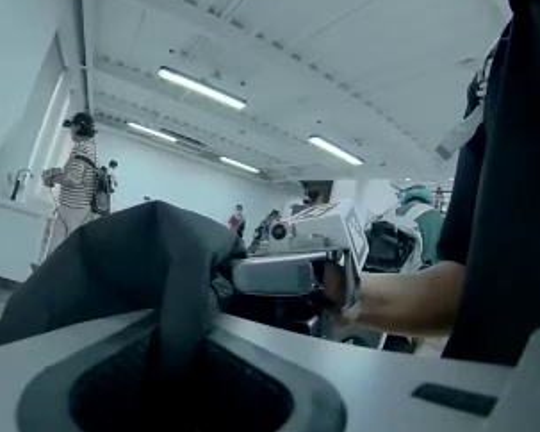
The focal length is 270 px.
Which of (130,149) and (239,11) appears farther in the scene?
(130,149)

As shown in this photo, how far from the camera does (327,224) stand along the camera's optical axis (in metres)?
0.271

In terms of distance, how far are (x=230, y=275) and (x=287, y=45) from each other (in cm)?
266.2

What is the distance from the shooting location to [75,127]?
64.84 inches

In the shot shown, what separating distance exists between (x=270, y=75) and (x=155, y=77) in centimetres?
166.0

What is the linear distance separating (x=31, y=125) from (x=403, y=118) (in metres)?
4.447

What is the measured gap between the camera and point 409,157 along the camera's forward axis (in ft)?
14.204

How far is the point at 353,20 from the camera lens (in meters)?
1.856

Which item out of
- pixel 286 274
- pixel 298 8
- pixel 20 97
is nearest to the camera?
pixel 286 274

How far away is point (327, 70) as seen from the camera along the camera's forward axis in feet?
8.638

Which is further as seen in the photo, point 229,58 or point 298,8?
point 229,58

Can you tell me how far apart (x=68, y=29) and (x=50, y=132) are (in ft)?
5.405

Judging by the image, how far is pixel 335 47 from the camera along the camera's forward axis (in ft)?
7.337

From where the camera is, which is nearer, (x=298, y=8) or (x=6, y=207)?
(x=6, y=207)

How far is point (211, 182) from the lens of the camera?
4.671 m

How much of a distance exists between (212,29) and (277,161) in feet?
10.062

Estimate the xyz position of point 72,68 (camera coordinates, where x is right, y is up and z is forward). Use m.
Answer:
(-2.454, 1.934, 2.509)

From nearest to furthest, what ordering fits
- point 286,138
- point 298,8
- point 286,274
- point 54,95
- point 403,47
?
1. point 286,274
2. point 298,8
3. point 403,47
4. point 54,95
5. point 286,138

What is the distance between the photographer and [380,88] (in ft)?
9.117

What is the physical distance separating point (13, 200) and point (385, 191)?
5500 mm

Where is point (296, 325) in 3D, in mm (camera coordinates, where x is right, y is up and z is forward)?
(27, -99, 251)

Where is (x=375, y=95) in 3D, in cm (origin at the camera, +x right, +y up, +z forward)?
(123.7, 128.0, 295.2)

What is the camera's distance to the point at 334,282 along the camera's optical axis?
251mm
